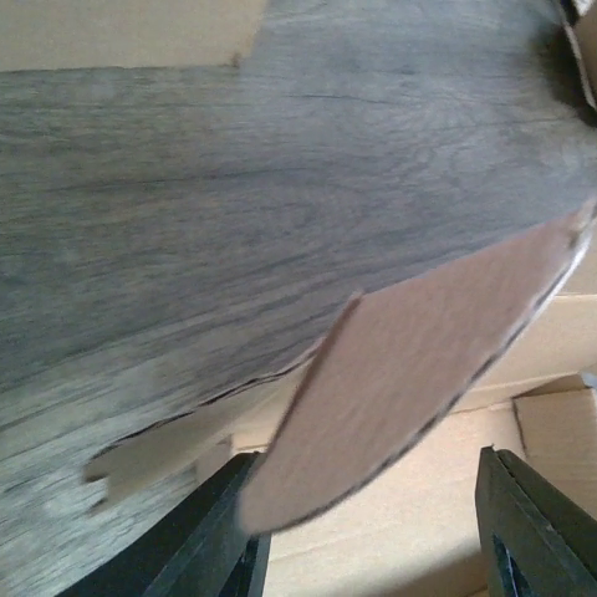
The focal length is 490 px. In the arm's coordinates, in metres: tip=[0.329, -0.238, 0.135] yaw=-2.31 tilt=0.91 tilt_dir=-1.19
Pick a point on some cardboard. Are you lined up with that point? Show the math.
Cardboard: pixel (36, 34)
Spot straight below the gripper: (224, 483)
Error right in the image ≈ -0.097 m
Error up in the image ≈ 0.167 m
Image right, in the arm's axes = (cos(yaw), sin(yaw)) = (cos(-2.31), sin(-2.31)) = (-0.674, -0.739)
Image up, in the arm's axes = (-sin(yaw), cos(yaw)) = (0.739, -0.674)
Move = error right × image right + error up × image up = -0.097 × (-0.674, -0.739) + 0.167 × (0.739, -0.674) = (0.189, -0.041) m
Target = tip + move = (0.329, -0.238) + (0.189, -0.041) = (0.518, -0.279) m
Length of the move = √(0.189² + (-0.041)²) = 0.193 m
Lined up (within 0.02 m)? 0.193 ≥ 0.02, so no
